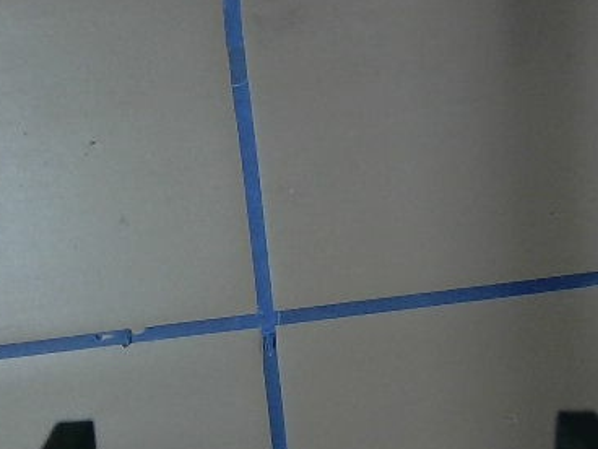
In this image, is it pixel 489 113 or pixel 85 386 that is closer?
pixel 489 113

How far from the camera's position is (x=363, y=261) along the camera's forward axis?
49.6 cm

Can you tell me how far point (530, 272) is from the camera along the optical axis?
0.509m

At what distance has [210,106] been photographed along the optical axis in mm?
455

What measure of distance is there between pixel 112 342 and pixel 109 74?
0.177m

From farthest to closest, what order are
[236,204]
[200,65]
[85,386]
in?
1. [85,386]
2. [236,204]
3. [200,65]

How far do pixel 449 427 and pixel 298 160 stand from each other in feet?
0.719

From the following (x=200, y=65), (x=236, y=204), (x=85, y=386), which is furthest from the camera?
(x=85, y=386)

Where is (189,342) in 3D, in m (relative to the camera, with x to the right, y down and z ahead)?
(-0.073, 0.077, 0.504)

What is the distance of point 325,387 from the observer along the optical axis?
1.718 feet

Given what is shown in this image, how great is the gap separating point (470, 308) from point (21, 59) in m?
0.326

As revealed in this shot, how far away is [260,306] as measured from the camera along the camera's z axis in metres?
0.500

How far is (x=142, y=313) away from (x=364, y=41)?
0.735ft

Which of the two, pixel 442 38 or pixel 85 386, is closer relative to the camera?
pixel 442 38

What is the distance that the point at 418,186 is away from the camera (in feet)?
1.585

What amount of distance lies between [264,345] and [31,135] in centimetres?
20.2

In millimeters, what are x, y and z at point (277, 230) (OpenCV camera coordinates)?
(-14, 3, 484)

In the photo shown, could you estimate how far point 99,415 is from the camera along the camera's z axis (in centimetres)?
51.6

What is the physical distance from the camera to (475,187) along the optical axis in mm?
487

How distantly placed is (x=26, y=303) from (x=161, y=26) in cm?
19.8

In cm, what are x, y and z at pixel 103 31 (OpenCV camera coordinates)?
(-11.6, -11.4, 43.5)

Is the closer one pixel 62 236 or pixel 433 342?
pixel 62 236

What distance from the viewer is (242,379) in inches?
20.33
